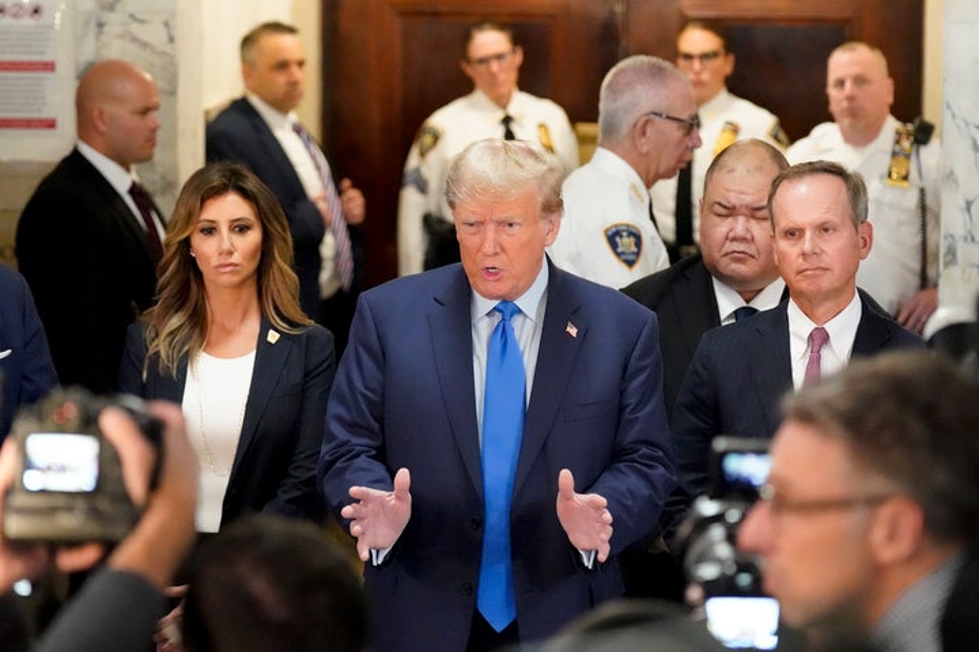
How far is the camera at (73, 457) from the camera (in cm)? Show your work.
Edge pixels: (18, 469), (162, 469)
Actual size ≈ 17.5 cm
Size in pixels = 162 - 18 = 144 px
Focal length ≈ 3570 px
Depth = focal length * actual size / size in pixels = 3570 * 17.5 / 144 = 433.9 cm
